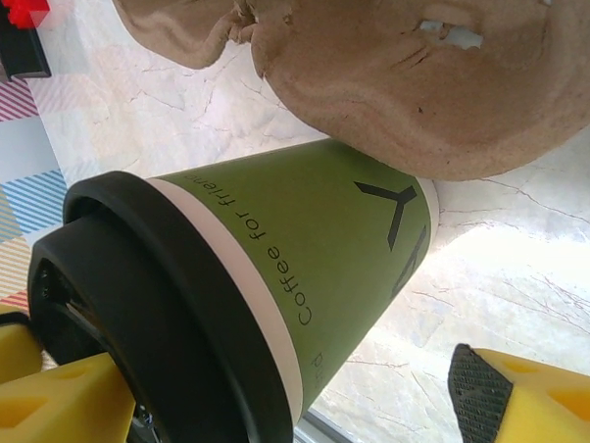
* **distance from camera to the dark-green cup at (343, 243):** 0.10 metres
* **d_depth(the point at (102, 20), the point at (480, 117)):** 0.20 metres
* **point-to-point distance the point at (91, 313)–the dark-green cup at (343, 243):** 0.06 metres
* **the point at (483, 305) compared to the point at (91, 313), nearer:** The point at (91, 313)
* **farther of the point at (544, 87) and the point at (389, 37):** The point at (389, 37)
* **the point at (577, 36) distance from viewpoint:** 0.08 metres
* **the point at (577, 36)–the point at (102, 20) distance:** 0.32 metres
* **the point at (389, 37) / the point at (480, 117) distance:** 0.05 metres
